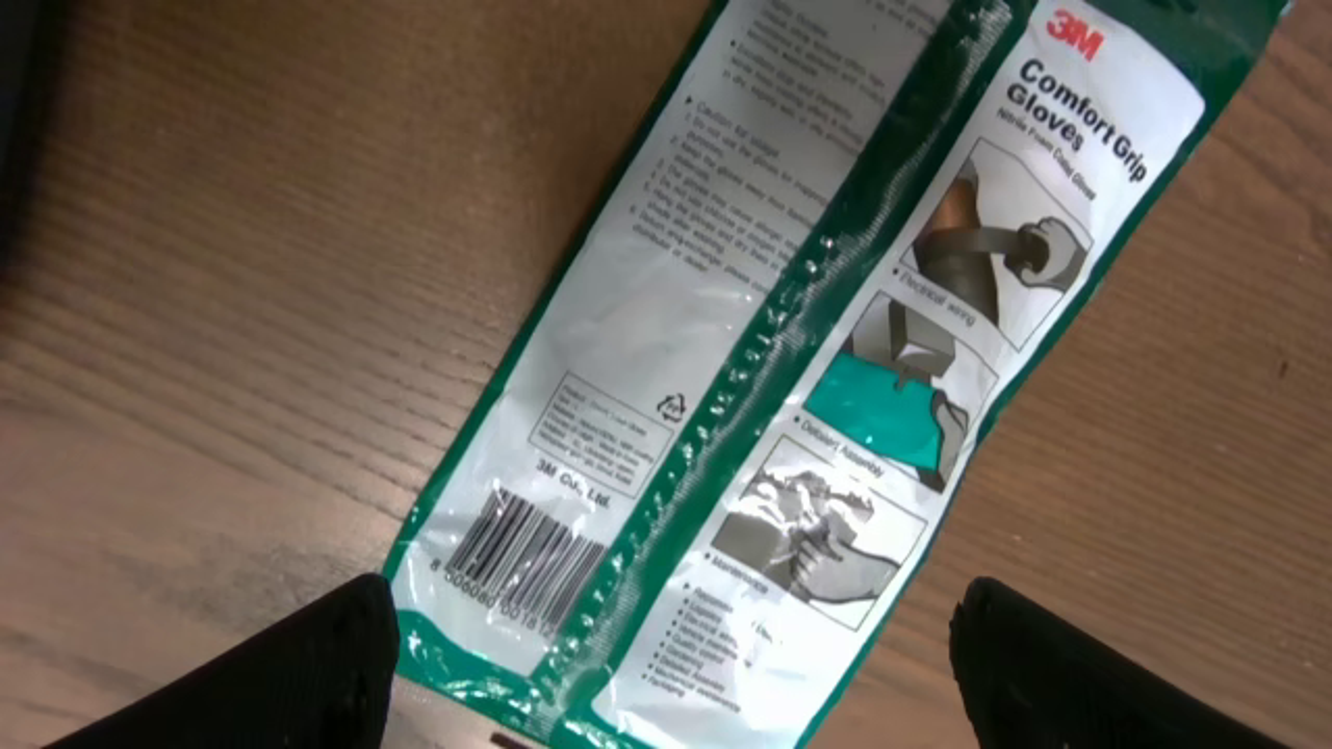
Question: Which side of the green glove pack is the barcode not on, right or left? Return JSON.
Answer: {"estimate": "right"}

Question: Viewing this photo on a small screen that starts at the top and scrolls down, which of the green glove pack or the barcode comes into view first? Return JSON.
Answer: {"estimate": "the green glove pack"}

Question: If your eyes travel down the frame, which of the green glove pack or the barcode is the final one they meet? Return JSON.
Answer: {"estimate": "the barcode"}

Question: If the robot pushed the green glove pack sideways toward the barcode, would it push to the right or left, as seen by the camera? Return JSON.
Answer: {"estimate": "left"}

